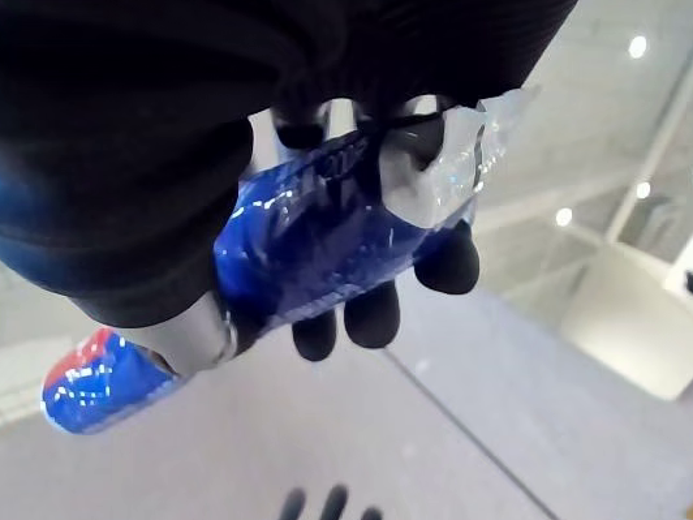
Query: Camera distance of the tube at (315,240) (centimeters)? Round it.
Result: 10
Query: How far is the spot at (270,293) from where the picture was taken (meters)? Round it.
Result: 0.11
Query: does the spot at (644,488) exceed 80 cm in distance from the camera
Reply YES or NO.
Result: NO
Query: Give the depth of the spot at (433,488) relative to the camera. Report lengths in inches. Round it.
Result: 23
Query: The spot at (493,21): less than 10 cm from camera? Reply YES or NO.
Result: YES
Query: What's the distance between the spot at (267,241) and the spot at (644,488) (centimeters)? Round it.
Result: 39
